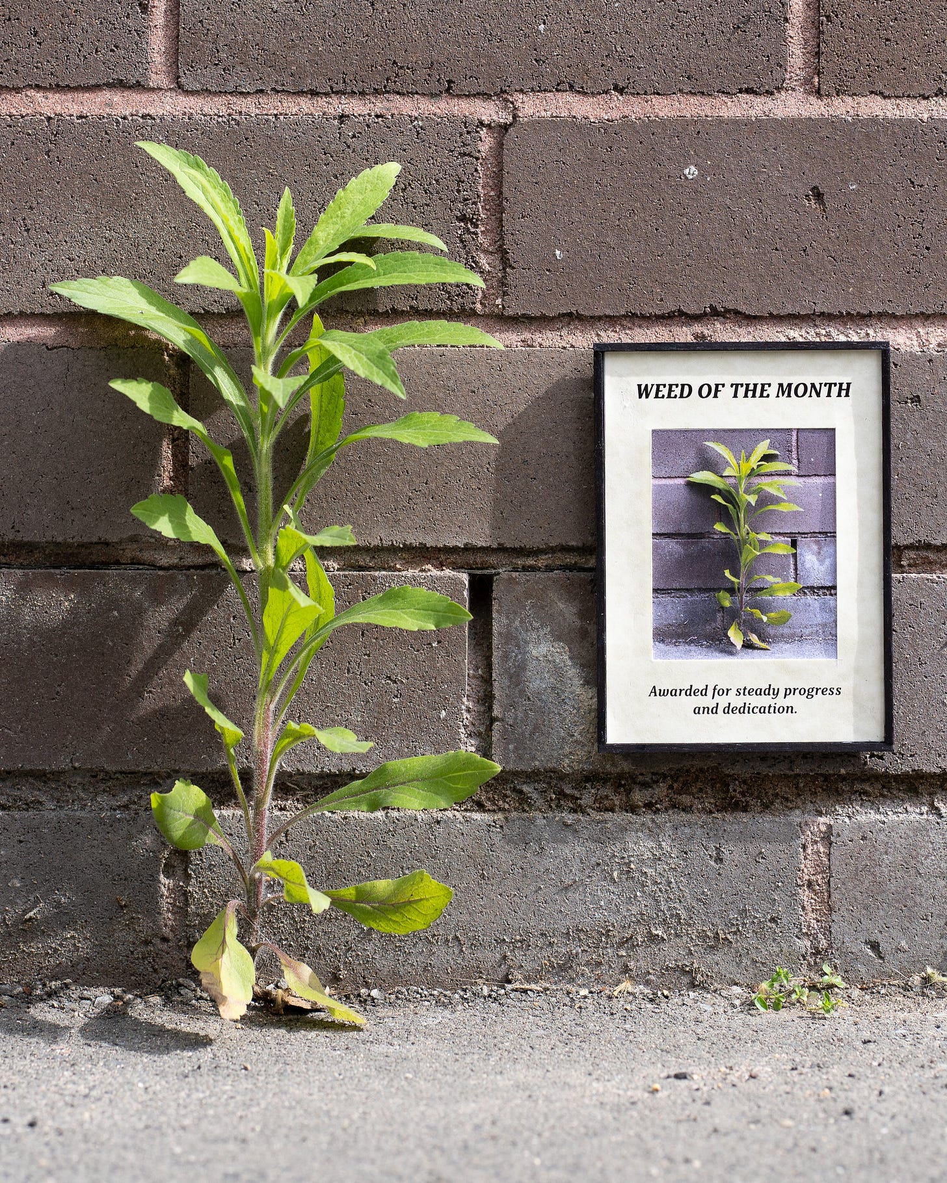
(1) From this vantage point, how far off is the small weed sprout on ground at pixel (289, 545)?
Solution: 37.4 centimeters
(2) For this image, is the mossy brick at pixel (544, 896) less than 100 centimeters away from the camera? (yes/no)
Solution: yes
(3) How far does the black picture frame at pixel (887, 529) lie from the point of view of this shot?
Solution: 42.3 centimeters
